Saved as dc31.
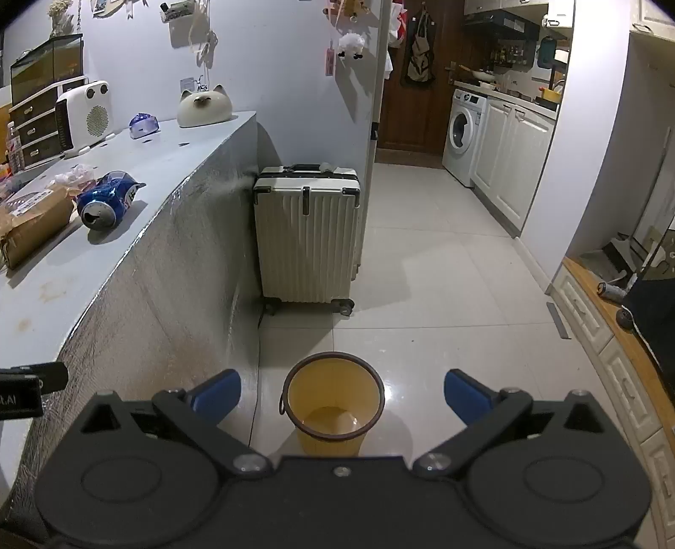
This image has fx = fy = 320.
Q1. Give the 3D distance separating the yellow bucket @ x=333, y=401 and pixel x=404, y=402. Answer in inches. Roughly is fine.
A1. 10 inches

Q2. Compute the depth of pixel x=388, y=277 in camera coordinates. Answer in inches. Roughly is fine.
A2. 59 inches

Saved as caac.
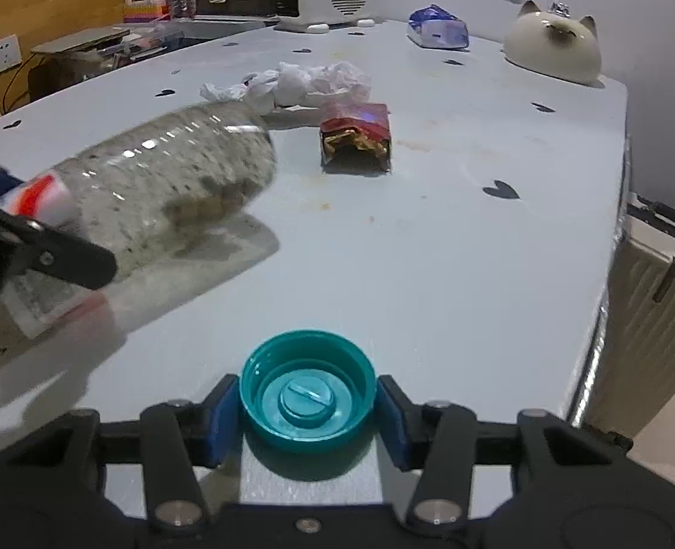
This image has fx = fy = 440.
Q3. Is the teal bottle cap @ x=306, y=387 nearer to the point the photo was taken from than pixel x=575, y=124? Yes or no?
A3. yes

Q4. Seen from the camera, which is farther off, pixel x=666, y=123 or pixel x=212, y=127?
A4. pixel x=666, y=123

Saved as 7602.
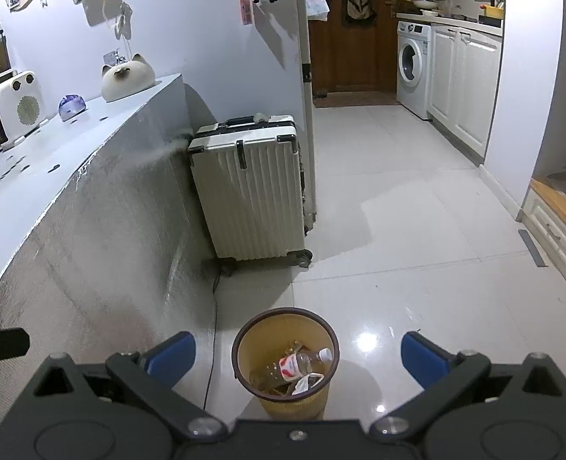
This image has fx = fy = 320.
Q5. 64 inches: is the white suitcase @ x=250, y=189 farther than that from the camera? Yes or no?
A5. no

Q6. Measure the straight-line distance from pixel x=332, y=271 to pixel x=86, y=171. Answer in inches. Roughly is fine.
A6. 38 inches

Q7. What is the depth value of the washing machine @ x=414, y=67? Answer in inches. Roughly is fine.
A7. 88 inches

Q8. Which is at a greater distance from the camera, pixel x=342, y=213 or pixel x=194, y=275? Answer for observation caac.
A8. pixel x=342, y=213

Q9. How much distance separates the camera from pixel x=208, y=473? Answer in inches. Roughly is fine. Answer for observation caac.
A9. 6 inches

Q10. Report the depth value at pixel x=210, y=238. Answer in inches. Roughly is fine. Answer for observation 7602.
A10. 47 inches

